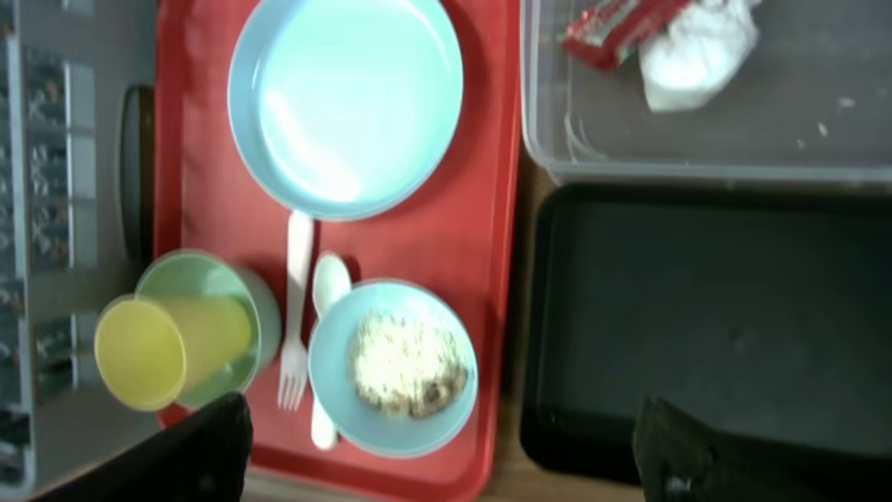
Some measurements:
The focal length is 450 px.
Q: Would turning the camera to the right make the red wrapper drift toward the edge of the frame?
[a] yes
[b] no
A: [b] no
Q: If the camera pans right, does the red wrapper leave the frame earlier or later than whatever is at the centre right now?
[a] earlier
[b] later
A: [b] later
